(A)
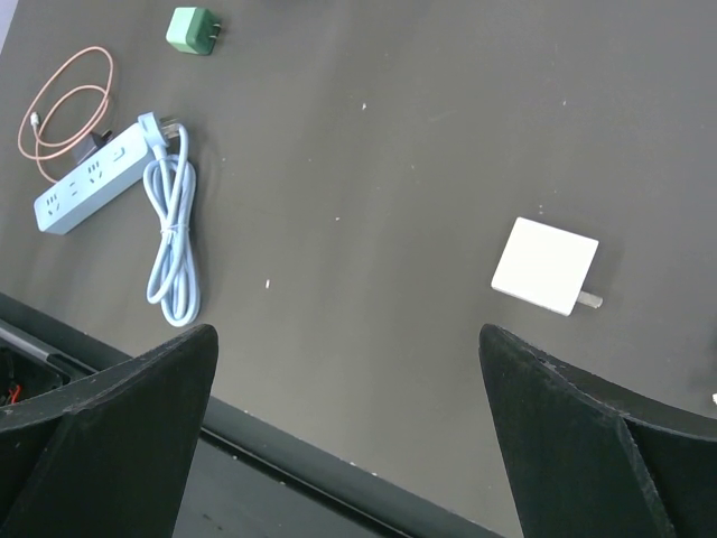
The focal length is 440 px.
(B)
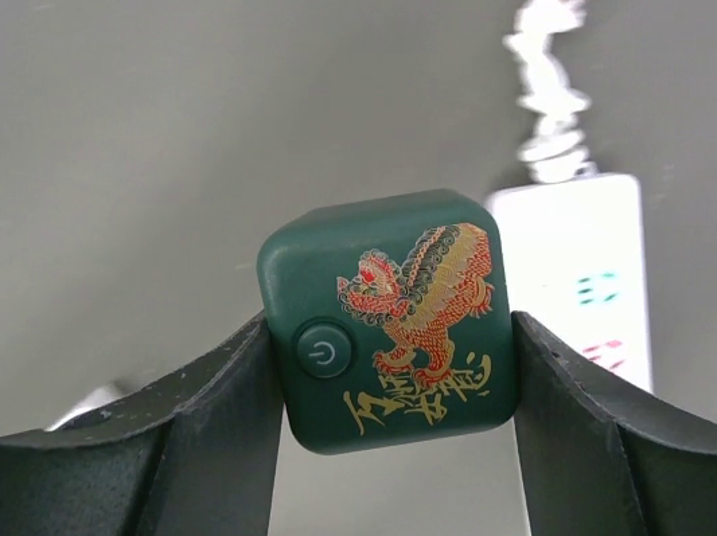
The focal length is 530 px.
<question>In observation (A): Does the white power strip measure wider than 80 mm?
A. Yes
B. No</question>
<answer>B. No</answer>
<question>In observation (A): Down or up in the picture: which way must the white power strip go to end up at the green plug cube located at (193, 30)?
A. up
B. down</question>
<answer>A. up</answer>
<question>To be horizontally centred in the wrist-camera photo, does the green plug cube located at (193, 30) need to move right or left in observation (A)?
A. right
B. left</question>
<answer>A. right</answer>
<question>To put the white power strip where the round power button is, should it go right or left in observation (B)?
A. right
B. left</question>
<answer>B. left</answer>
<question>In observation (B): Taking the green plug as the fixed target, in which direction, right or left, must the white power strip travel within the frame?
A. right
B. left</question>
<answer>B. left</answer>
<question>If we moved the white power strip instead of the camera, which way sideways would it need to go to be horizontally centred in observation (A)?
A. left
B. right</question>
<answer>B. right</answer>
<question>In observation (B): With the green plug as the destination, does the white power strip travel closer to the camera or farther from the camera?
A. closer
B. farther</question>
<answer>A. closer</answer>
